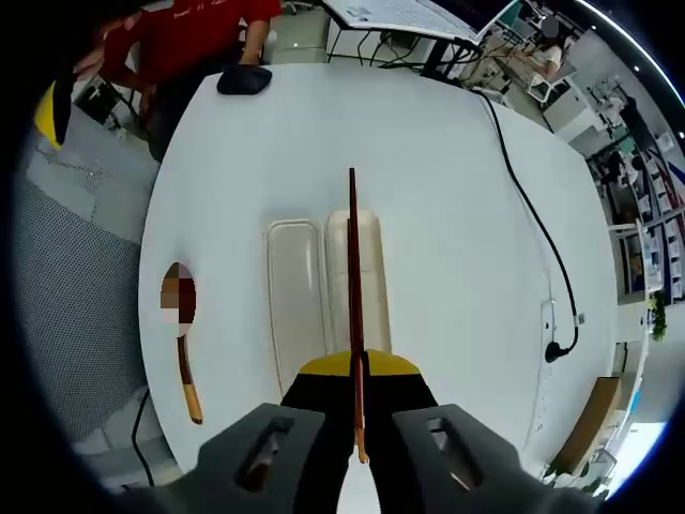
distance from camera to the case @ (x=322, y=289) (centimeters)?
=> Somewhere near 22.0 centimetres.
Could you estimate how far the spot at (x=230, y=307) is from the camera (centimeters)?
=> 20.2 centimetres from the camera.
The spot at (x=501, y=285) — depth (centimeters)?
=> I'd estimate 25.8 centimetres.
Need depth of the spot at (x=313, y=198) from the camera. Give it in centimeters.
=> It's 24.2 centimetres away.
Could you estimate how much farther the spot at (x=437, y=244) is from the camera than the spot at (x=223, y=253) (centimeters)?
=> 4.1 centimetres more distance.
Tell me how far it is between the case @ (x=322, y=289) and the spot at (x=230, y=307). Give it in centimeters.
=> 9.8 centimetres
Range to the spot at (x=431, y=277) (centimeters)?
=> About 24.3 centimetres from the camera.
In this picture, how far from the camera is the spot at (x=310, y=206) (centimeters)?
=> Looks like 23.9 centimetres.
